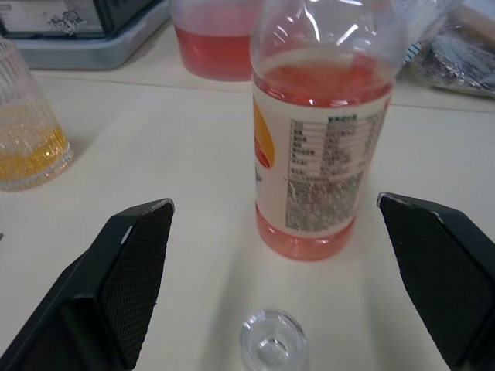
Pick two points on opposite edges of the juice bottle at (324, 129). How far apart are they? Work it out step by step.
Actual size ≈ 5.3 cm
Opposite edges: (254, 129), (380, 129)
Size in pixels = 380 - 254 = 126 px
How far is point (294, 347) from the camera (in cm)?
14.9
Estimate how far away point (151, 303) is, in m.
0.080
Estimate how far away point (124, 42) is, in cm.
38.9
